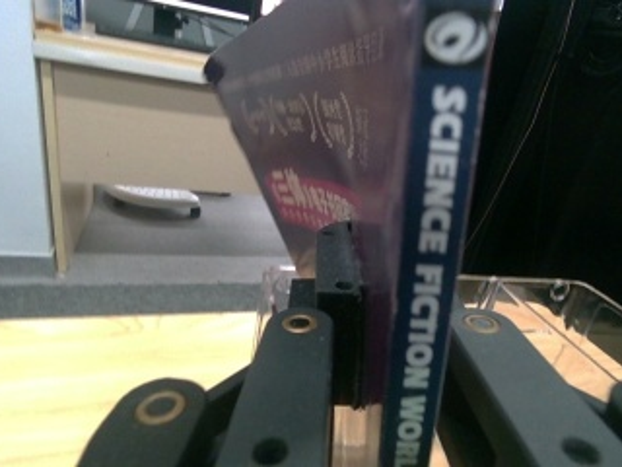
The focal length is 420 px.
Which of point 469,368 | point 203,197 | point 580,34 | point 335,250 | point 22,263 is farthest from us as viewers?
point 203,197

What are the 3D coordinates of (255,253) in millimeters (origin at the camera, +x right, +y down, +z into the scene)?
(-231, 86, 1781)

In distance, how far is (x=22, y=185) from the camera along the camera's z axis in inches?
50.06

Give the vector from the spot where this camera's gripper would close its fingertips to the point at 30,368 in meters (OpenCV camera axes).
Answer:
(-0.222, 0.093, 0.205)

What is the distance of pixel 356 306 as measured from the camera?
0.262 ft

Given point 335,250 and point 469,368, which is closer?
point 469,368

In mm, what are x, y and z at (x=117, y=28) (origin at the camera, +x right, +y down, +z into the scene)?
(-715, -760, 1574)

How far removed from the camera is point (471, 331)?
71 millimetres

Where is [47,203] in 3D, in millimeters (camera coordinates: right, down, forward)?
(-819, -94, 1331)

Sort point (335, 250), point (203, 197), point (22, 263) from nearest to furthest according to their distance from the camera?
1. point (335, 250)
2. point (22, 263)
3. point (203, 197)

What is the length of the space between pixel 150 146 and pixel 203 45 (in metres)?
0.479

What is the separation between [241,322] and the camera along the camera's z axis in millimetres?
412

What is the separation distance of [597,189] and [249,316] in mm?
1351

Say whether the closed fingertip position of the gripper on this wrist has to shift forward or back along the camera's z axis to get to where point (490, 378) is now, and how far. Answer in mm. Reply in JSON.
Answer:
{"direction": "back", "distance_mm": 54}

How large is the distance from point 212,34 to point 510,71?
3.791 feet

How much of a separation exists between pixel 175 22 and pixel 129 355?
1730 mm

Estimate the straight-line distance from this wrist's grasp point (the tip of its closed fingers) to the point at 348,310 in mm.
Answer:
34

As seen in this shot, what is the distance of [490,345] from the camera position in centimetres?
6.7

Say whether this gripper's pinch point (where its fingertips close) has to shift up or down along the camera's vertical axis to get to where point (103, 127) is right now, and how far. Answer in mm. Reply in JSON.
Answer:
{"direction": "up", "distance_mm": 326}

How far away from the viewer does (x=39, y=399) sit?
29.5cm

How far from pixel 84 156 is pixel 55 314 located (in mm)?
479

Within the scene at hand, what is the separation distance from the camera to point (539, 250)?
1.551 metres

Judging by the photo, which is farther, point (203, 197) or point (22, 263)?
point (203, 197)

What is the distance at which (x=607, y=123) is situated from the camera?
1280 millimetres

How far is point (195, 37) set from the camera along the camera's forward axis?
1755mm

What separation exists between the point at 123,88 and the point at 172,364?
1.129 meters
